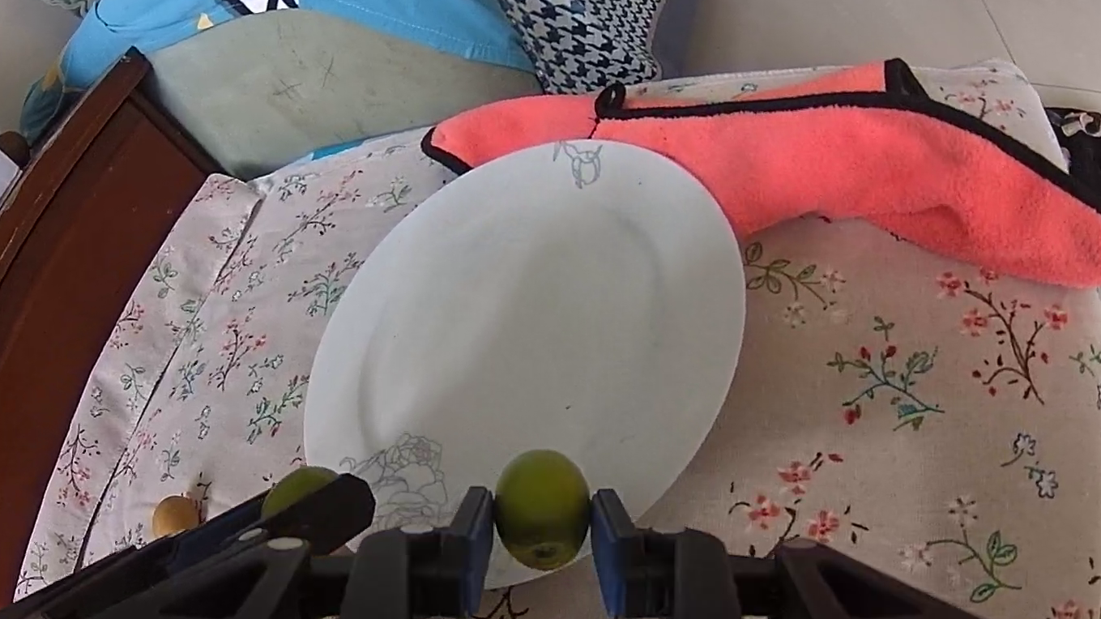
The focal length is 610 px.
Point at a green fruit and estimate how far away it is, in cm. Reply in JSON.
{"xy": [544, 512], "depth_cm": 13.4}
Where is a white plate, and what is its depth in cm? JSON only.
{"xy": [562, 296], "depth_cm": 24.6}
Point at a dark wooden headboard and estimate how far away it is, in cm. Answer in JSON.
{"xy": [36, 304], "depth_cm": 34.1}
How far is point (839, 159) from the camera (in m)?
0.185
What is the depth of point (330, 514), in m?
0.153
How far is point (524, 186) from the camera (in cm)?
27.9
